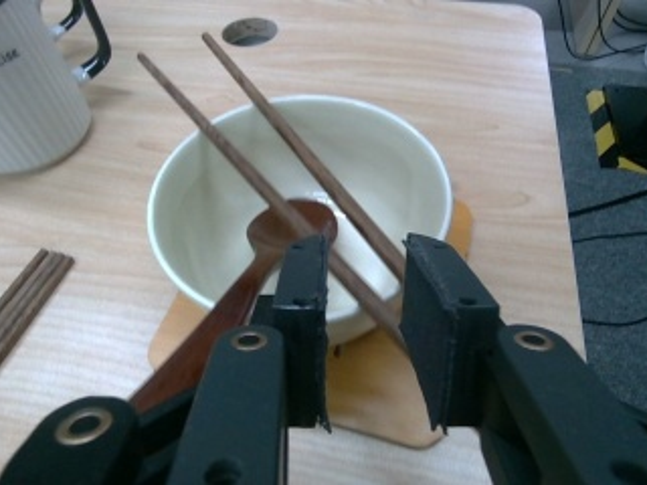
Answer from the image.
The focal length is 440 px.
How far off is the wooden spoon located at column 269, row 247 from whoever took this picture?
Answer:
0.182 m
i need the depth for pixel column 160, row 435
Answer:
0.065 m
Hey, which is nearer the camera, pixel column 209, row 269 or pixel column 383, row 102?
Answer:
pixel column 209, row 269
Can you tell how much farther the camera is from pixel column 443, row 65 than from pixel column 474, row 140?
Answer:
0.052 m
